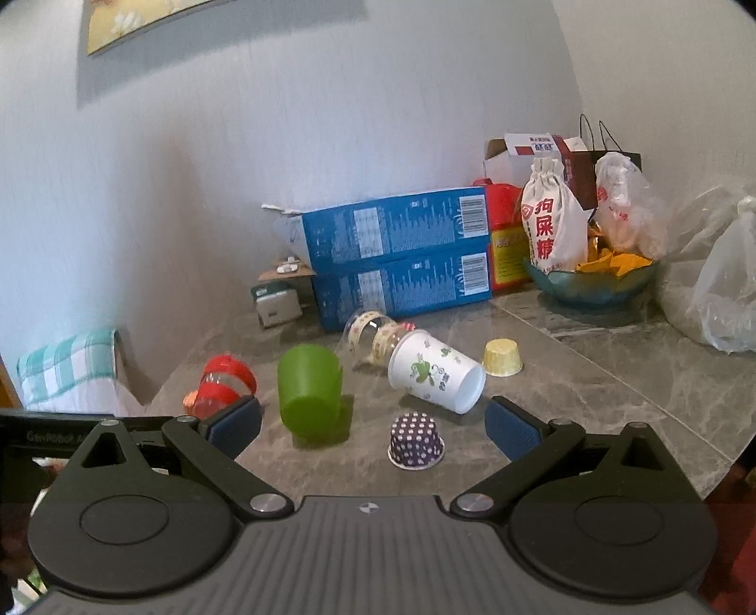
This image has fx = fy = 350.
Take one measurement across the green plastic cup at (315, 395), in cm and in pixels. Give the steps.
Real size ≈ 6.2 cm
Edge pixels: (278, 395), (341, 395)
Size in pixels = 341 - 278 = 63 px
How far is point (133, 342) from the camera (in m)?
0.759
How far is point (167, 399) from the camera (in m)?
0.450
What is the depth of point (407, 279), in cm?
57.6
